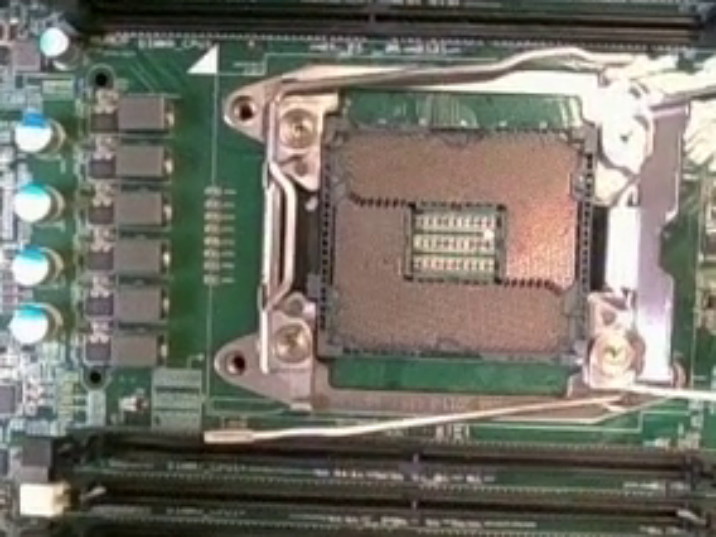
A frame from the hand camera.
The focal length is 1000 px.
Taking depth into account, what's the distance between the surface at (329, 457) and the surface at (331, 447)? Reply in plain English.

Between the surface at (329, 457) and the surface at (331, 447), the distance is 0.003 metres.

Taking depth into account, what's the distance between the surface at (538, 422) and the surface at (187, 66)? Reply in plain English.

Between the surface at (538, 422) and the surface at (187, 66), the distance is 0.110 metres.

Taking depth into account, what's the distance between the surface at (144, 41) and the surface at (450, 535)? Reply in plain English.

Between the surface at (144, 41) and the surface at (450, 535), the distance is 0.128 metres.

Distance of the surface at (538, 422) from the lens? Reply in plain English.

From the viewpoint of this photo, the surface at (538, 422) is 0.218 metres away.

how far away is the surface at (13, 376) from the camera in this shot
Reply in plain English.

Relative to the camera, the surface at (13, 376) sits at a depth of 0.221 metres.

